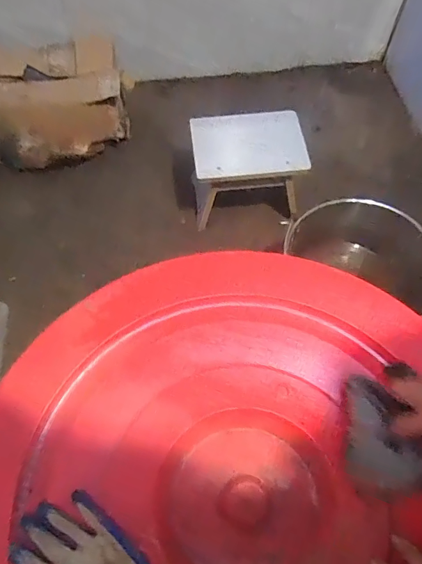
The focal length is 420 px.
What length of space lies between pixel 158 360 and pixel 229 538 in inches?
8.73

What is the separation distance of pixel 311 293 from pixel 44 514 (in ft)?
1.38

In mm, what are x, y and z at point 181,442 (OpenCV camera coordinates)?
(-35, 195, 495)

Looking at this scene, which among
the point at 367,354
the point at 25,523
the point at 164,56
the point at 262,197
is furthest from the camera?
the point at 164,56

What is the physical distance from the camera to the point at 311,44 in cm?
168.7

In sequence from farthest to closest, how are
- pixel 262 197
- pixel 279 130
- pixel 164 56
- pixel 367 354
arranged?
pixel 164 56 > pixel 262 197 > pixel 279 130 > pixel 367 354

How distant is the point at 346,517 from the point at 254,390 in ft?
0.57

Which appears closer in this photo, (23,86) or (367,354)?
(367,354)

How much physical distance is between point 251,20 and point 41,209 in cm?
98.8

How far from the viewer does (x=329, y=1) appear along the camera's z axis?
5.193 feet

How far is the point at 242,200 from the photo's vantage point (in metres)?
1.34

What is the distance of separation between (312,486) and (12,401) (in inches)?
14.78

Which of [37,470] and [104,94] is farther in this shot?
[104,94]

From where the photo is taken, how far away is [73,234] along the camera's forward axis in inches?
53.42

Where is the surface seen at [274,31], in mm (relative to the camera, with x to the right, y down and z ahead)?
(231, -900, 1622)

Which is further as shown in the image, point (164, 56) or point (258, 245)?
point (164, 56)

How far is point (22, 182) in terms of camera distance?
1.41 metres

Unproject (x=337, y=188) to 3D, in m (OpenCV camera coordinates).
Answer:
(0.400, -0.290, 1.360)

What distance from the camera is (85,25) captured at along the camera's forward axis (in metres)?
1.44

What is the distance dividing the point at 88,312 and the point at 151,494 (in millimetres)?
241

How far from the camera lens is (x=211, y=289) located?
1.890ft

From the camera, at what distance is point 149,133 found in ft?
4.80

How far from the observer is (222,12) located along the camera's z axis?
1.54 m
